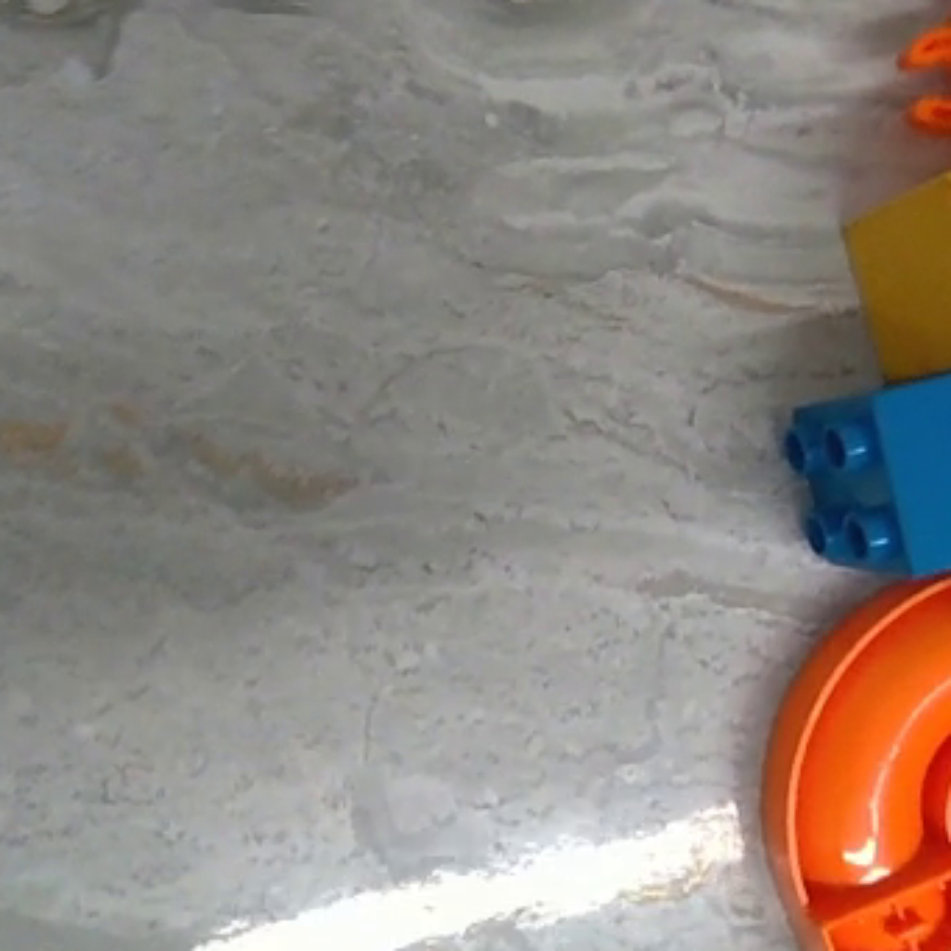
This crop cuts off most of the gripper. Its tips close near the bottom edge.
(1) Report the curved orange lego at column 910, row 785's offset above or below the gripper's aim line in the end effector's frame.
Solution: Down by 2.4 inches.
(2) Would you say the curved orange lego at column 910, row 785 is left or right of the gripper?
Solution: Right.
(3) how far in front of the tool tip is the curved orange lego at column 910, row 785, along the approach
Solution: 3.7 inches.
